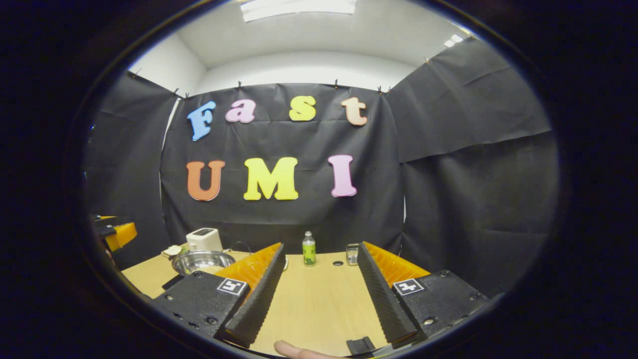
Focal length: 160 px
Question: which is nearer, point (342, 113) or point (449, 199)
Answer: point (449, 199)

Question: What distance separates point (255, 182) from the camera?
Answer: 97.0 cm

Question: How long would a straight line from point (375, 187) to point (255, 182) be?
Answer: 79.2 cm

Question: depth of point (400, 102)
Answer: 94.1 cm

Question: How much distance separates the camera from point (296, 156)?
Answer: 101.9 cm

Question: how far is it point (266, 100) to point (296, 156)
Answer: 58.1 cm

